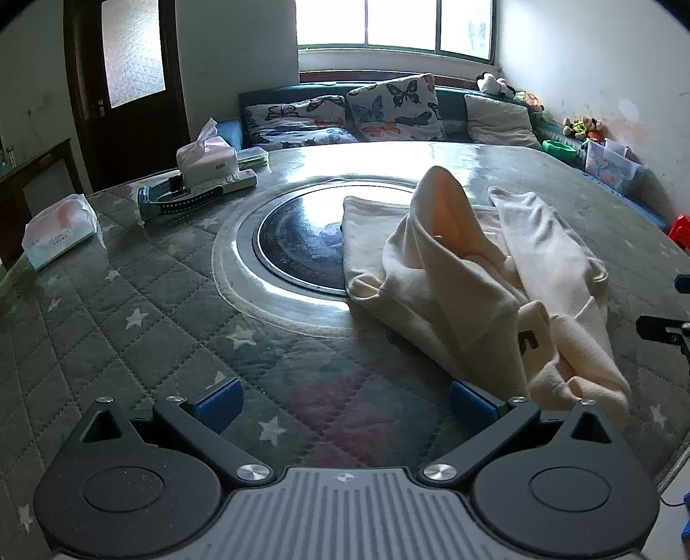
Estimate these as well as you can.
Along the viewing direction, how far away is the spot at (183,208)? 1.2 ft
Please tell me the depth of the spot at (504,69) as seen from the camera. 7.4 ft
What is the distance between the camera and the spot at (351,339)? 0.7 ft
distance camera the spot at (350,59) 6.9 ft
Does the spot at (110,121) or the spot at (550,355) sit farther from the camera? the spot at (110,121)
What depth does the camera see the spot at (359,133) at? 5.9 ft
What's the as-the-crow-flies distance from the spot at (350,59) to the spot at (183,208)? 8.5 ft
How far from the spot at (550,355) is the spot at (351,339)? 0.4 ft
